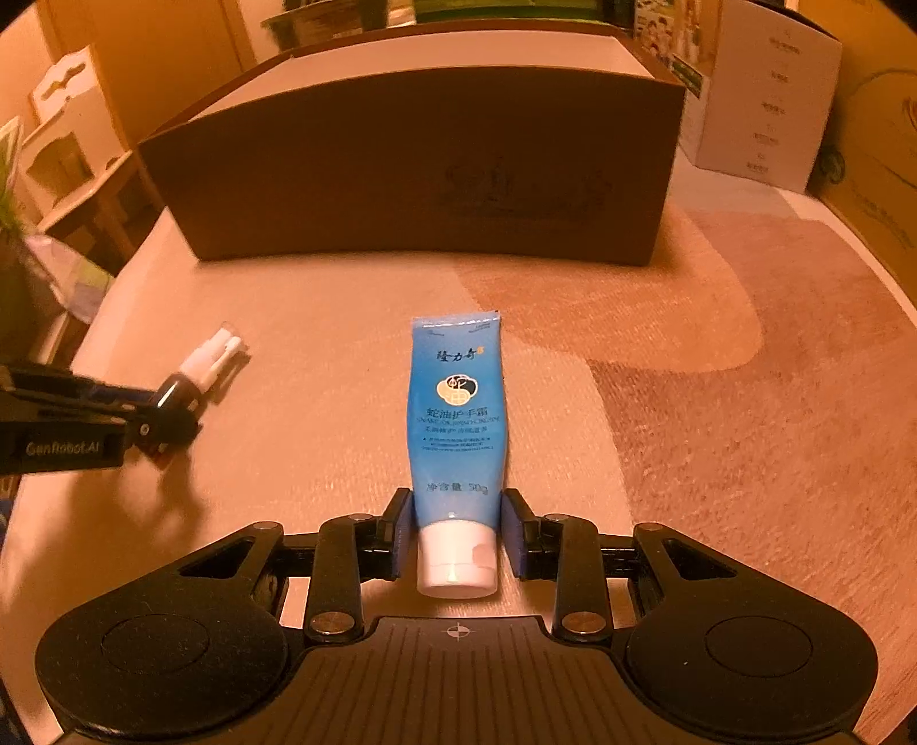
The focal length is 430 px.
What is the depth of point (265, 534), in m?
0.083
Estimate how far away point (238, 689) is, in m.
0.039
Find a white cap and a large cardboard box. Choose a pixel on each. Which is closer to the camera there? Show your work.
White cap: at (457, 560), depth ≈ 12.5 cm
Large cardboard box: at (441, 135), depth ≈ 18.9 cm
Compare the depths: 12.5 < 18.9
Closer: white cap
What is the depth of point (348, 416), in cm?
19.9
